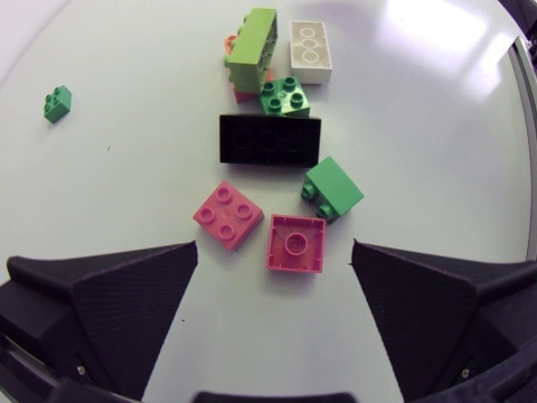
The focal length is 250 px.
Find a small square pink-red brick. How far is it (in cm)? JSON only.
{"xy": [227, 215], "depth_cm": 15.0}
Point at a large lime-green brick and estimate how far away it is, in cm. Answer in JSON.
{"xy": [251, 45], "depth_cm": 14.6}
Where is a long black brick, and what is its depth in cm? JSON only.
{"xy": [269, 141], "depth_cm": 15.9}
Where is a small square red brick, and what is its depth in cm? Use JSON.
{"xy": [295, 243], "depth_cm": 14.4}
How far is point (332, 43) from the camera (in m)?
0.215
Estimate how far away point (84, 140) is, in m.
0.196
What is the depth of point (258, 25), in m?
0.153
